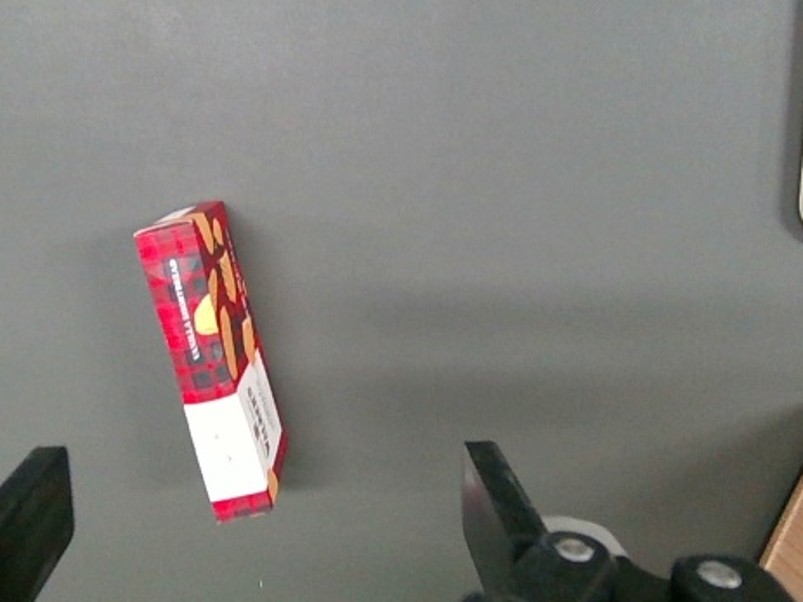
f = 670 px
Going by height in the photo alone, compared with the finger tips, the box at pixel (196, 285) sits higher.
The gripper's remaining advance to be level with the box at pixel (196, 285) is 28.0 cm.
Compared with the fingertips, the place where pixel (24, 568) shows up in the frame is lower.
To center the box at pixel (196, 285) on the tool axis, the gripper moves 6.2 cm left and 2.9 cm down.
